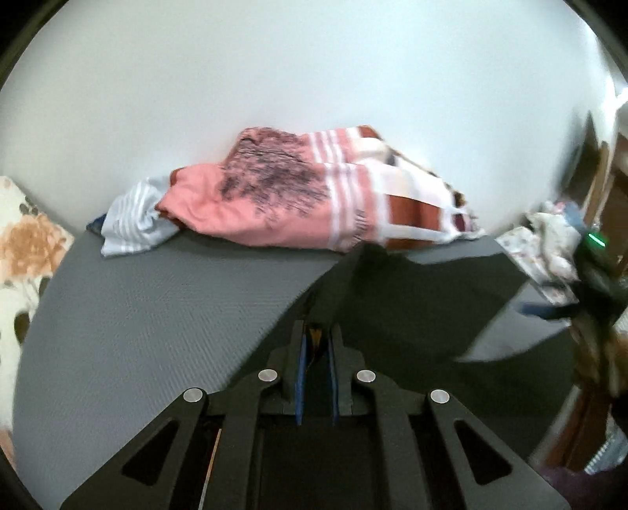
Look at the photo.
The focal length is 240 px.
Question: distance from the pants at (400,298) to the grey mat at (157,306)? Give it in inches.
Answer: Approximately 13.7 inches.

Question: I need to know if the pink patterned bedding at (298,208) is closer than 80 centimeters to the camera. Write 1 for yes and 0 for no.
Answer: 1

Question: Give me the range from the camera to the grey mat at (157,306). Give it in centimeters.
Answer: Approximately 26.3 centimeters.

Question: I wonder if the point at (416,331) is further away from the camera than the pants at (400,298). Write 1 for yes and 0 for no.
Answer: 0

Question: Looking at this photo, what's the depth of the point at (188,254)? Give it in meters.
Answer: Approximately 0.346 meters.

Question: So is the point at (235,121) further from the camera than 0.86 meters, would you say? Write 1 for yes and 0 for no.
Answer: 0

